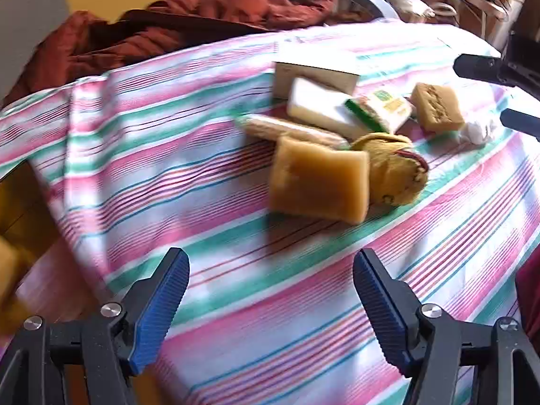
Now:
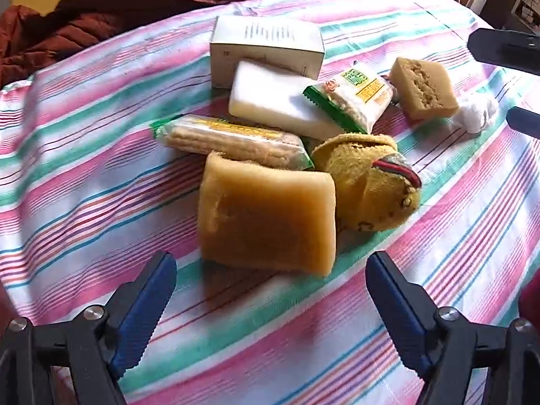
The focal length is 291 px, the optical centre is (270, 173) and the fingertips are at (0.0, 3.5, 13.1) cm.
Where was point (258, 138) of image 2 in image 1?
[313, 130]
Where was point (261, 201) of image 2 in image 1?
[318, 167]
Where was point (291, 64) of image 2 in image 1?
[335, 83]
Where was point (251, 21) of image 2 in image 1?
[303, 47]
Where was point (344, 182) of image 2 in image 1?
[373, 165]
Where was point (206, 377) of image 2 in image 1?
[262, 305]
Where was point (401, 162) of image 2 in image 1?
[414, 152]
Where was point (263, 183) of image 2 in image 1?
[320, 155]
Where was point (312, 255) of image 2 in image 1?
[351, 209]
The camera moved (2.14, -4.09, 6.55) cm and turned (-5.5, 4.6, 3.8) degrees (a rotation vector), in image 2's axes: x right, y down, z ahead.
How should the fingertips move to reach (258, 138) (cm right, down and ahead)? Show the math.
Same point in image 1: (313, 130)
Lens distortion: small
With the camera's turn undone = (313, 130) rotated by (5.5, -4.6, -3.8) degrees = (286, 99)
Shift in y = 99 - 138 = -39 px
Pixels from centre = 99 - 173 = -74 px
Depth = (focal length · move down - pixels from centre · move ahead) / shift = (291 · (-4.09) - (-74) · 6.55) / (-39) = (-1190.19 - (-484.7)) / (-39) = -705.49 / (-39) = 18.1 cm
Right of the camera = (x - centre x) · depth / focal length = (258 - 270) · 18.1 / 291 = -0.7 cm
Down from the camera = (y - centre y) · depth / focal length = (138 - 173) · 18.1 / 291 = -2.2 cm
From the fingertips = (right, down, depth) - fingertips = (-0.7, -2.2, 18.1) - (0.0, 3.5, 13.1) = (-0.7, -5.7, 5.0) cm
Would closing now pinch that exact spot? no
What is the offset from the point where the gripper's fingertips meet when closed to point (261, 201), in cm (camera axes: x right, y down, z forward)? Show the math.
Same point in image 1: (318, 167)
Lens distortion: small
With the camera's turn undone = (318, 167) rotated by (5.5, -4.6, -3.8) degrees = (293, 137)
Shift in y = 137 - 201 = -64 px
Pixels from centre = 137 - 173 = -36 px
Depth = (focal length · move down - pixels from centre · move ahead) / shift = (291 · (-4.09) - (-36) · 6.55) / (-64) = (-1190.19 - (-235.8)) / (-64) = -954.39 / (-64) = 14.9 cm
Right of the camera = (x - centre x) · depth / focal length = (261 - 270) · 14.9 / 291 = -0.5 cm
Down from the camera = (y - centre y) · depth / focal length = (201 - 173) · 14.9 / 291 = 1.4 cm
From the fingertips = (right, down, depth) - fingertips = (-0.5, 1.4, 14.9) - (0.0, 3.5, 13.1) = (-0.5, -2.1, 1.8) cm
Would closing now pinch that exact spot? no
